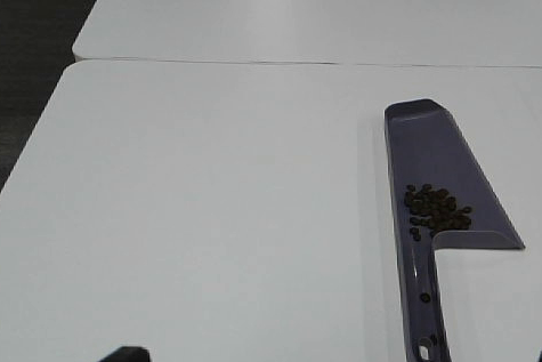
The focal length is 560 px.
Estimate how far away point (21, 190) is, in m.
0.510
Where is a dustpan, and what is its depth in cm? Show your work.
Location: (434, 179)
Edges: (396, 246), (517, 234)
Size in the image = sqrt((517 - 396)^2 + (246 - 234)^2) = 122 px
Actual size: about 11.2 cm
Distance from the camera = focal length * actual size / size in the image = 560 * 11.2 / 122 = 51.4 cm
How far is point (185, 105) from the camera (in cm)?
60.8
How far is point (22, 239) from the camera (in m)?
0.472
